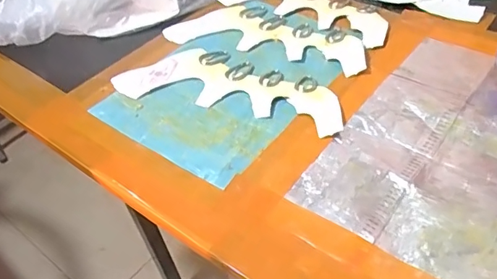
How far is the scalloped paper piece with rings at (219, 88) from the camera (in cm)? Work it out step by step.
Edges: (110, 79), (342, 126)
Physical size ≈ 22.4 cm
Size in pixels = √((342 − 110)² + (126 − 79)²) = 237 px
Focal length ≈ 480 px
Depth = focal length × physical size ÷ size in pixels = 480 × 22.4 ÷ 237 = 45.4 cm
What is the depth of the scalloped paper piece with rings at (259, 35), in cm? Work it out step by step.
Edges: (166, 28), (367, 67)
Physical size ≈ 21.6 cm
Size in pixels = √((367 − 166)² + (67 − 28)²) = 205 px
Depth = focal length × physical size ÷ size in pixels = 480 × 21.6 ÷ 205 = 50.6 cm
